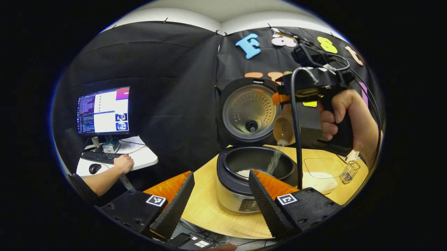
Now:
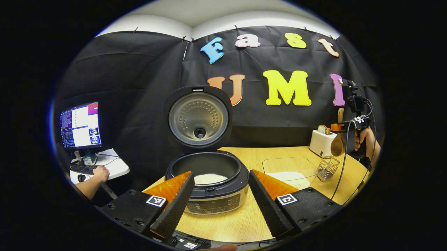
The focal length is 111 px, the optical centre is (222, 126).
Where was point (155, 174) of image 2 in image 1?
[180, 165]
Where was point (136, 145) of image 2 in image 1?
[165, 134]
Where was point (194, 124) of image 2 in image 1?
[247, 117]
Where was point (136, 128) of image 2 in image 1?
[167, 117]
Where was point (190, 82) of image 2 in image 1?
[226, 75]
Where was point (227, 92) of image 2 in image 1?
hidden
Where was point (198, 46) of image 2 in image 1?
[232, 41]
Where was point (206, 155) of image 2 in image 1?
[256, 150]
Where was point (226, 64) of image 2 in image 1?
[263, 60]
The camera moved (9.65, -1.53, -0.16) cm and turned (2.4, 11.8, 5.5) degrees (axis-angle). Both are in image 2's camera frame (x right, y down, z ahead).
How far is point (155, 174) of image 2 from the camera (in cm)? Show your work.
Same point in image 1: (180, 165)
Lens distortion: too large to triangulate
Estimated depth ≈ 78.6 cm
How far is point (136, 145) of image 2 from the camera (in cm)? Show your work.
Same point in image 1: (165, 134)
Lens distortion: too large to triangulate
Estimated depth ≈ 68.2 cm
